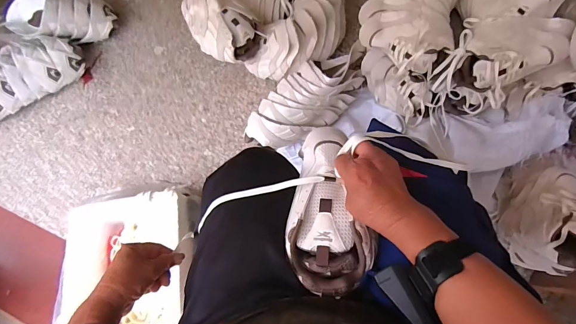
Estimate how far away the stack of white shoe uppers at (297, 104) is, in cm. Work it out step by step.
Opposite edges: (347, 62), (265, 146)
True size ≈ 31.1 cm
Size in pixels = sqrt((347 - 265)^2 + (146 - 62)^2) = 117 px
Focal length ≈ 330 px
Depth = focal length * true size / size in pixels = 330 * 31.1 / 117 = 87.7 cm
